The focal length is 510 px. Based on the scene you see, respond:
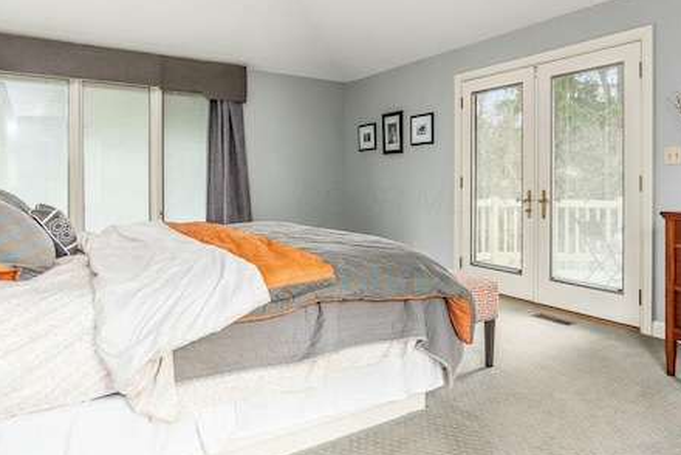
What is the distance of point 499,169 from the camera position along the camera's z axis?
4230 mm

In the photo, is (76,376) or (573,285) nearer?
(76,376)

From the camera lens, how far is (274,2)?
15.2ft

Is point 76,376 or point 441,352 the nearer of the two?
point 76,376

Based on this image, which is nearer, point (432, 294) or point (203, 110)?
point (432, 294)

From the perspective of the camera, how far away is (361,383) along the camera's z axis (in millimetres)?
2021

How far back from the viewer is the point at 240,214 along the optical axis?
17.8ft

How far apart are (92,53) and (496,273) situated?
4.08 meters

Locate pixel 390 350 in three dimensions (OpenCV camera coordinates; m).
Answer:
(0.21, 0.49, 2.05)

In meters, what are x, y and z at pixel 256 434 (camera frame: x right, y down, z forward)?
(-0.29, 0.72, 1.85)

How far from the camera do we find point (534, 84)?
12.5 feet

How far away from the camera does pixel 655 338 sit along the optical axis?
3.05 meters

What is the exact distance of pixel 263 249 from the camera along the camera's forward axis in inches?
82.5

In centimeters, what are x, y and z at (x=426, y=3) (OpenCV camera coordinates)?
(72, -187, 407)

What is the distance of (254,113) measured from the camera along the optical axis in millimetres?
5566

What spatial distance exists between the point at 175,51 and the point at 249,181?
1.47 meters

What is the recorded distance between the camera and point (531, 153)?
3.86 meters

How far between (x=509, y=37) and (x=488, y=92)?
0.49 metres

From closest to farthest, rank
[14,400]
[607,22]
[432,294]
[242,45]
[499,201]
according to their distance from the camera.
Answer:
[14,400] < [432,294] < [607,22] < [499,201] < [242,45]

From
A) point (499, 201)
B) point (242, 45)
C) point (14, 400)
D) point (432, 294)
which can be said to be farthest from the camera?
point (242, 45)

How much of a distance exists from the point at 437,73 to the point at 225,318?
382cm

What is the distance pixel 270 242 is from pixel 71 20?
3.35 metres

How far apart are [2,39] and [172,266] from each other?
3822mm
